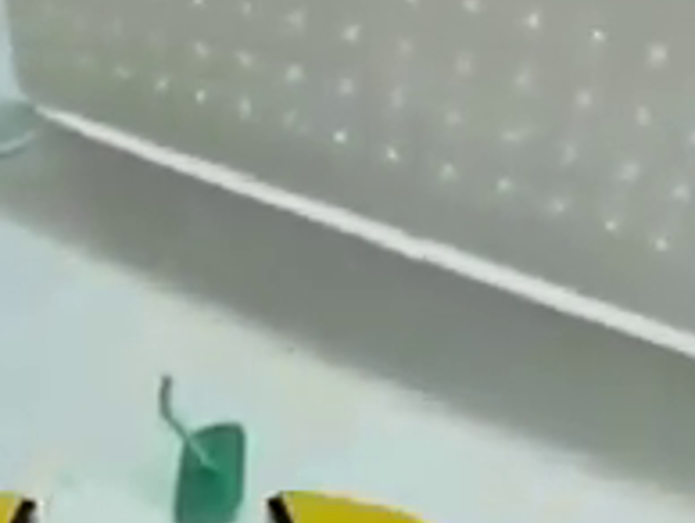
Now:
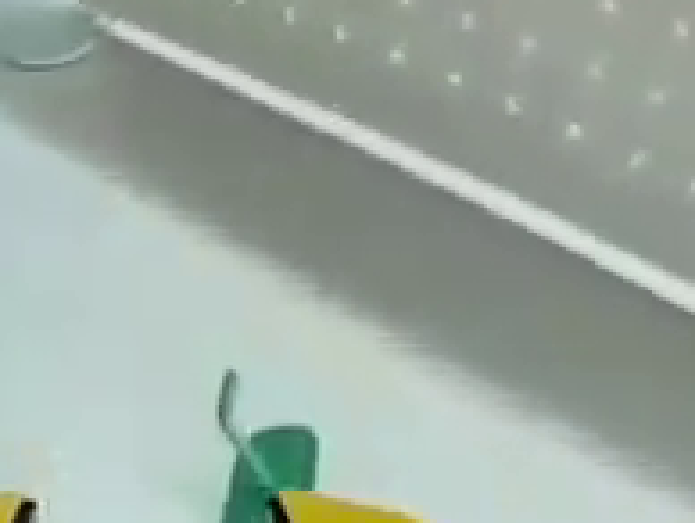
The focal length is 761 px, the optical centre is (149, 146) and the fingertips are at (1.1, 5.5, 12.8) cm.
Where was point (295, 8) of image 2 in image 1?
[205, 90]
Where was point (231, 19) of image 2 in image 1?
[152, 103]
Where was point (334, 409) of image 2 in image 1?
[266, 415]
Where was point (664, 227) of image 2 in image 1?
[535, 243]
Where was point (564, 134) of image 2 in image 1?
[439, 174]
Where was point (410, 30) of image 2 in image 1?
[299, 99]
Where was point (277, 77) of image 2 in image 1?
[193, 148]
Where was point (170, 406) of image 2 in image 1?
[133, 425]
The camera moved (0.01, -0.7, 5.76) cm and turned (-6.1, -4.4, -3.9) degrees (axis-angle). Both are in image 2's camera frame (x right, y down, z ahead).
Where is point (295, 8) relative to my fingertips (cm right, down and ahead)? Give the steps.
In image 1: (205, 90)
Lens distortion: too large to triangulate
Depth ≈ 31.2 cm
Right of the camera ≈ 6.1 cm
Down from the camera ≈ -5.8 cm
Offset = (right, down, depth) - fingertips = (6.1, -5.8, 31.2) - (1.1, 5.5, 12.8) = (5.0, -11.3, 18.4) cm
Would closing now pinch that exact spot? no
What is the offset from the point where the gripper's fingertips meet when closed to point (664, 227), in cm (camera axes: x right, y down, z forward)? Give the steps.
In image 1: (535, 243)
Lens distortion: too large to triangulate
Depth ≈ 23.2 cm
Right of the camera ≈ 18.9 cm
Down from the camera ≈ 3.0 cm
Offset = (right, down, depth) - fingertips = (18.9, 3.0, 23.2) - (1.1, 5.5, 12.8) = (17.8, -2.5, 10.4) cm
Would closing now pinch that exact spot? no
